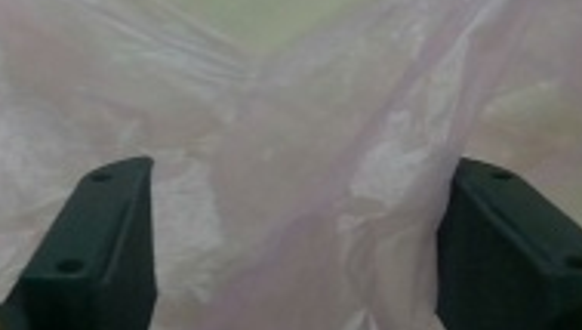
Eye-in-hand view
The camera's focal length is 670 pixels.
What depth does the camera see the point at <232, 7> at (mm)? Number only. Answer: 156
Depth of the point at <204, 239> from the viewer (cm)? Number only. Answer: 11.0
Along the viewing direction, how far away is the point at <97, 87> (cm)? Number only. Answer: 12.9
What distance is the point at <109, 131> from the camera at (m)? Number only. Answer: 0.125
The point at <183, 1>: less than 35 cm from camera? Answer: yes
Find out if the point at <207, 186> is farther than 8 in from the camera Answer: no
